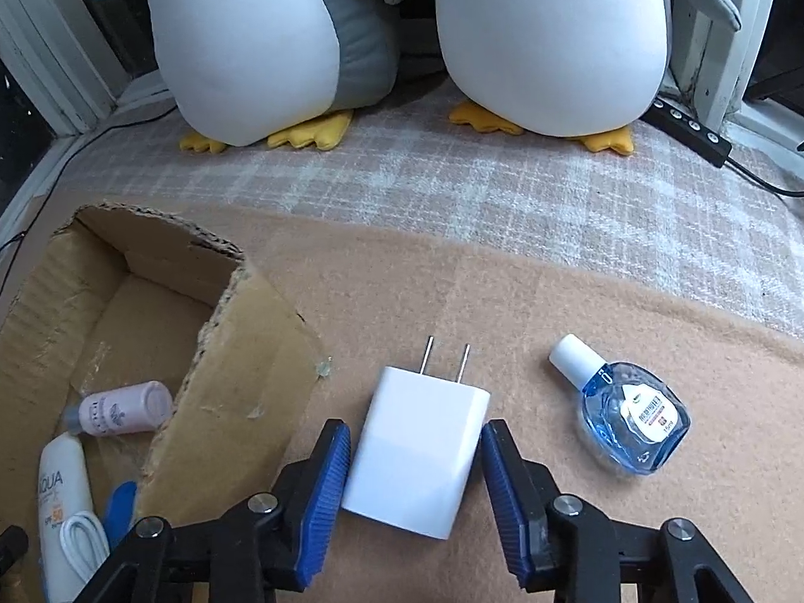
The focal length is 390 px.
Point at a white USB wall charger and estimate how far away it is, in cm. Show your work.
Location: (419, 450)
Opposite edges: (363, 426), (473, 460)
Span in pixels = sqrt((473 - 363)^2 + (460 - 426)^2) = 115 px
True span ≈ 3.4 cm
Distance = focal length * true span / span in pixels = 390 * 3.4 / 115 = 11.5 cm
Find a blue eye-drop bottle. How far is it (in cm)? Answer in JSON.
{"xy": [627, 415], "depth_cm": 10.9}
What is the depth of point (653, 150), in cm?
17.9
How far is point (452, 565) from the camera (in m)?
0.11
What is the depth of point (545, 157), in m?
0.18
